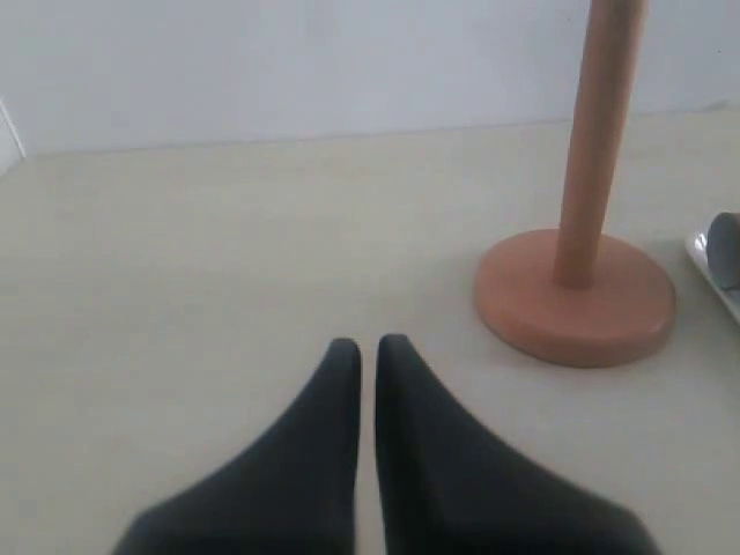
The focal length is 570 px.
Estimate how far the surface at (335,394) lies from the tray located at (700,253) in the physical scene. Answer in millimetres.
401 mm.

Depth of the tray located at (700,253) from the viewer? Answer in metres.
0.409 m.

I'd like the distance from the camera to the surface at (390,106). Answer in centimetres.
65.1 cm.

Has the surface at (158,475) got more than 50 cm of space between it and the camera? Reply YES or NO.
NO.

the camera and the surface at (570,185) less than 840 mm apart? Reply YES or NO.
YES.

